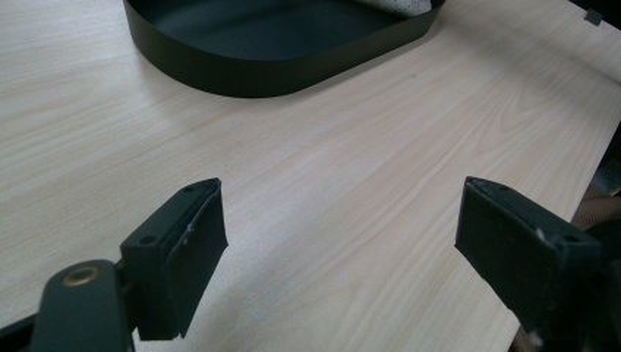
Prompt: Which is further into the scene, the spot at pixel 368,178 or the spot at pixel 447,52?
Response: The spot at pixel 447,52.

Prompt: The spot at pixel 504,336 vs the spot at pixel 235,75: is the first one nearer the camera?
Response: Yes

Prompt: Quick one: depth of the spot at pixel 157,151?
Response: I'd estimate 16.6 centimetres.

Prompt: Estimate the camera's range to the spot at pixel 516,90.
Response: Its depth is about 28.4 centimetres.

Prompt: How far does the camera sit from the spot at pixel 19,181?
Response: About 14.2 centimetres.

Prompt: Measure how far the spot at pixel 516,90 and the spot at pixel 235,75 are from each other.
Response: I get 25.1 centimetres.

